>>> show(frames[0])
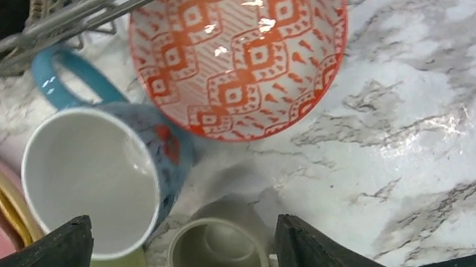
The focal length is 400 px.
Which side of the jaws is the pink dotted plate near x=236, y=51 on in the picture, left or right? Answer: Right
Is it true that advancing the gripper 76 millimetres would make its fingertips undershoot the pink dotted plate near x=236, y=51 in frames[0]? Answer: Yes
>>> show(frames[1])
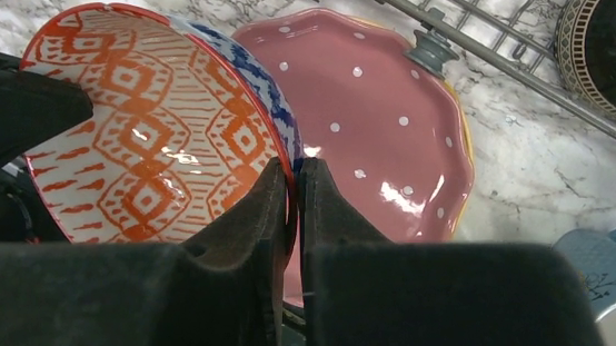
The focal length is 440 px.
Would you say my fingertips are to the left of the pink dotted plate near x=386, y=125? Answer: Yes
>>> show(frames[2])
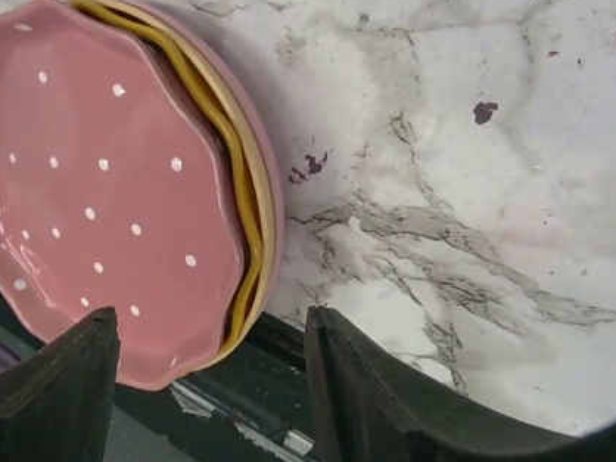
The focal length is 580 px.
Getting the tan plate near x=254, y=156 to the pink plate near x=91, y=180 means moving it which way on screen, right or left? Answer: Left
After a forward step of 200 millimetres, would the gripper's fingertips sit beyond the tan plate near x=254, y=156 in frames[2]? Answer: Yes
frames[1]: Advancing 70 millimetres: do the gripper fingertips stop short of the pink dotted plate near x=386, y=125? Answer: Yes
